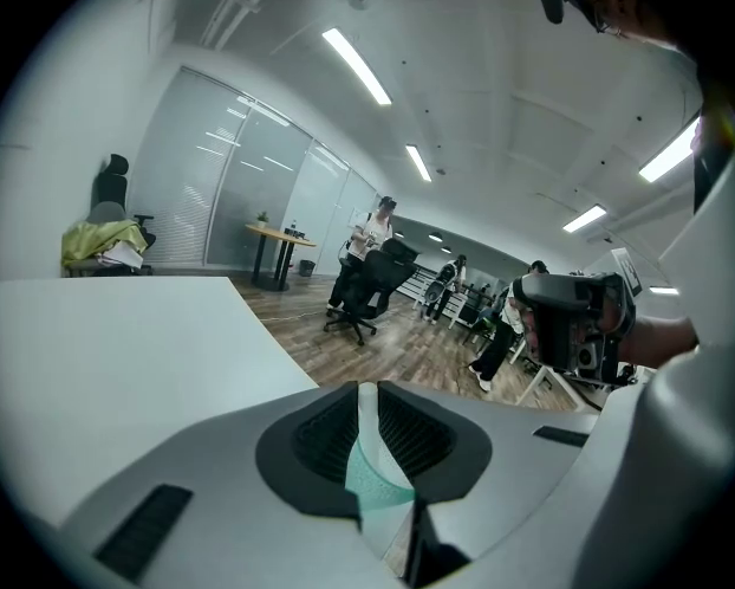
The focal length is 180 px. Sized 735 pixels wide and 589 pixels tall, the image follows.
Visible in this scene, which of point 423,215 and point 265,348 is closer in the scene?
point 265,348

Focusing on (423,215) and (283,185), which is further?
(423,215)

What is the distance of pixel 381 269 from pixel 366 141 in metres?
3.306

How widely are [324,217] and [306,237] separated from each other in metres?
0.519

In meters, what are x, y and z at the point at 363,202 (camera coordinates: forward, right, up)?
(3.769, -0.090, 2.075)

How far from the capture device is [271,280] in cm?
234.8

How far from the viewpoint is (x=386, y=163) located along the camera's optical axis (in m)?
3.766

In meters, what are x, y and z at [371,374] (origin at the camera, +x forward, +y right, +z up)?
(1.399, 0.035, -0.661)

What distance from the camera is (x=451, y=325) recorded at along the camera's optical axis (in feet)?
11.540

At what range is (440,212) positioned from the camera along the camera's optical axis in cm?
418.2

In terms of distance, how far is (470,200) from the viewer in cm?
375.4

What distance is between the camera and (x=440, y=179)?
3.992 metres

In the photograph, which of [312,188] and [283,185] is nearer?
[283,185]

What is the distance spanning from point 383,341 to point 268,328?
3.980 feet

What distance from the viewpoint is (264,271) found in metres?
2.591

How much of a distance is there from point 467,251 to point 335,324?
4.860 m

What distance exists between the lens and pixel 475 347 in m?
2.905

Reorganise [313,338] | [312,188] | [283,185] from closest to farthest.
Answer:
[313,338] → [283,185] → [312,188]

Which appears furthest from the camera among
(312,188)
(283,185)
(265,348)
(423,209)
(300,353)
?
(423,209)

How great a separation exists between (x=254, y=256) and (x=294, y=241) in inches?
39.37

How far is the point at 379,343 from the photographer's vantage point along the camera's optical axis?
191.8 centimetres

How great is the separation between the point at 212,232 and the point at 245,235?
465 millimetres

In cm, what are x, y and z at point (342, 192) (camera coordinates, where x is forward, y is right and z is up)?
(317.2, -49.0, 199.3)
